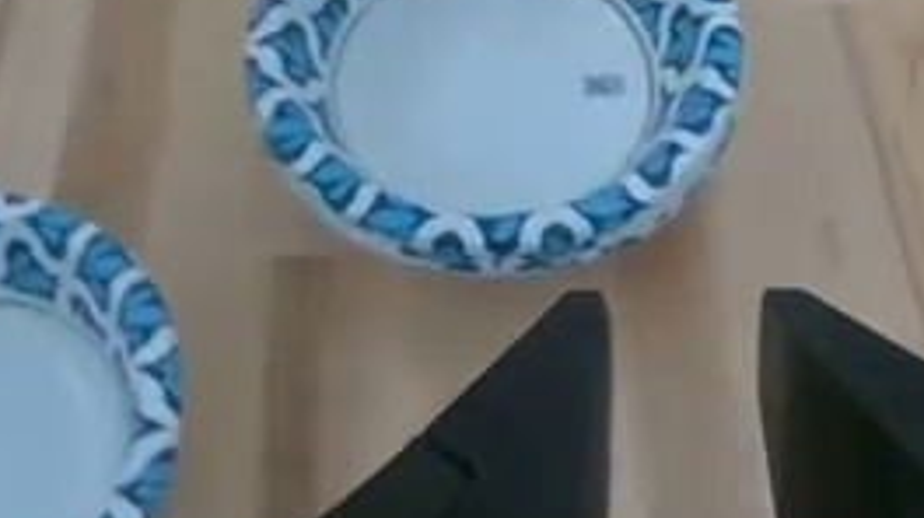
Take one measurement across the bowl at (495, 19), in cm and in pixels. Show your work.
True size ≈ 18.1 cm
Edges: (246, 64), (740, 64)
Size in the image = 740 - 246 = 494 px
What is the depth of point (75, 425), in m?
0.39
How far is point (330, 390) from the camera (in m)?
0.40
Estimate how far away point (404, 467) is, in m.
0.07
